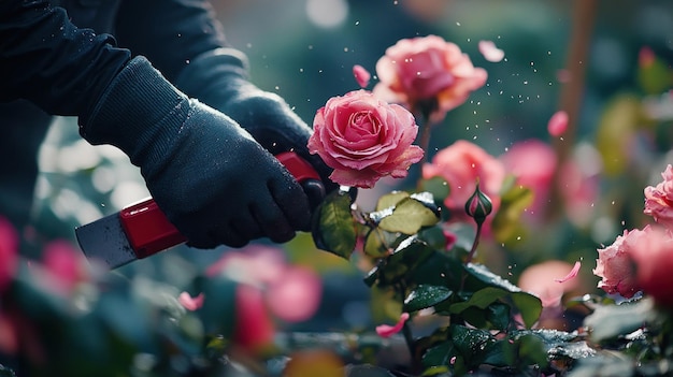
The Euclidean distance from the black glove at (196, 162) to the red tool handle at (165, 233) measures 7.2 centimeters.
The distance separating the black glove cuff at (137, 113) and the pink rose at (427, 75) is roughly 28.2 centimeters.
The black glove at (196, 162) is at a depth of 98.3 centimeters.
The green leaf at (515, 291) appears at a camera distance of 98.5 centimeters.
